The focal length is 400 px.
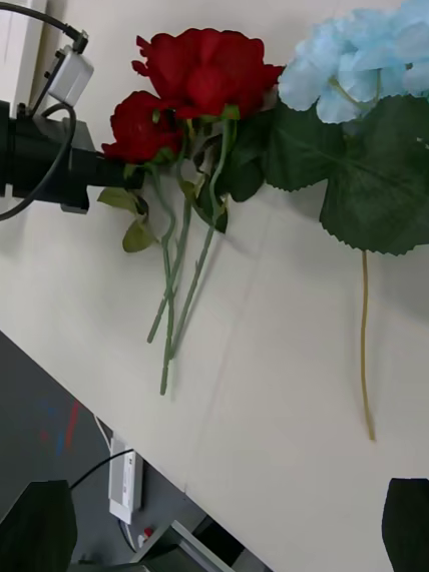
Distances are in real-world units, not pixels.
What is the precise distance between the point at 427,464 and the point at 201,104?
326mm

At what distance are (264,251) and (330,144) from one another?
11.6 cm

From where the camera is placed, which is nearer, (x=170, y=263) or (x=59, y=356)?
(x=170, y=263)

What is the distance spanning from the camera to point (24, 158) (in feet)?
1.142

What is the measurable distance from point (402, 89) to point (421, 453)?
25.2 centimetres

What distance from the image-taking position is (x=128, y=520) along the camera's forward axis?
1529 mm

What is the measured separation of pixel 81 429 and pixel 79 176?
5.618 ft

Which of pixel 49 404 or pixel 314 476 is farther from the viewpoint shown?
pixel 49 404

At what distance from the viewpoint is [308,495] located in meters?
0.340

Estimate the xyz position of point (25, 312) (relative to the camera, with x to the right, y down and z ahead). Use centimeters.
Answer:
(-29.8, 4.1, 62.2)

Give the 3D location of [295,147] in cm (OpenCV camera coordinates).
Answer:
(6.1, -10.5, 30.0)

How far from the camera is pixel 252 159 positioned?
349 millimetres

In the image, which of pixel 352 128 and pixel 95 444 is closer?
pixel 352 128

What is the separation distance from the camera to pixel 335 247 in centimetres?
32.8

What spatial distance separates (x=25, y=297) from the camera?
0.622 meters

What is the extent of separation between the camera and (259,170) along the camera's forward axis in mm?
357

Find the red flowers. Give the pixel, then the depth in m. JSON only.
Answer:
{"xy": [199, 69], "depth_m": 0.311}

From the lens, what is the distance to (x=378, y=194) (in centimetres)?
22.7
